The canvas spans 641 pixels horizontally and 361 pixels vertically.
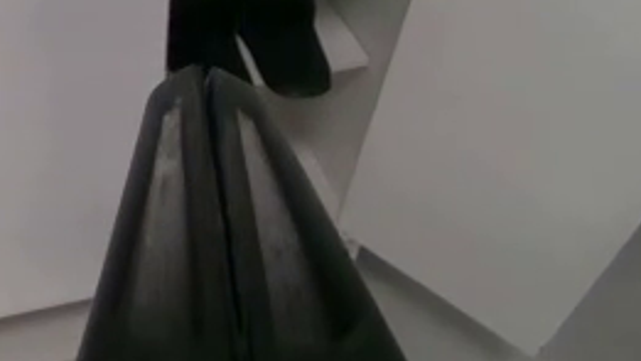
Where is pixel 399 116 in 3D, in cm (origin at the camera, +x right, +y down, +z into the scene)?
(6.8, -6.1, 78.1)

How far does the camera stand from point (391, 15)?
2.507 ft

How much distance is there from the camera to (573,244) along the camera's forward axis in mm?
755

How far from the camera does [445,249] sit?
0.854 m

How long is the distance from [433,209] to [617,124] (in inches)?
8.25

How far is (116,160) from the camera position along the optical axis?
66.7cm

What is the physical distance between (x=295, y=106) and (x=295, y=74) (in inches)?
9.05

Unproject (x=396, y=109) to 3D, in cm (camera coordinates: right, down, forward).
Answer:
(6.6, -6.7, 77.6)

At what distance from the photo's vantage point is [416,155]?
80.0 cm

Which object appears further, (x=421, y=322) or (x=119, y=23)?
(x=421, y=322)

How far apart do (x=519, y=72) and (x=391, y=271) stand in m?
0.452

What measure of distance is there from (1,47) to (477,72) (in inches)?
15.39

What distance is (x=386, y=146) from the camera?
81.2cm

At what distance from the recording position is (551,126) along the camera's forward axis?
2.294ft

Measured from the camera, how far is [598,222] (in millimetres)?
729

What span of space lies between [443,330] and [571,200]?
0.372 meters

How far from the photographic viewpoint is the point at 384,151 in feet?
2.684

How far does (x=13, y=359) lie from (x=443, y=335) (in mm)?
517

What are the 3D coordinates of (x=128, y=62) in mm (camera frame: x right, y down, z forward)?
(-144, -89, 591)
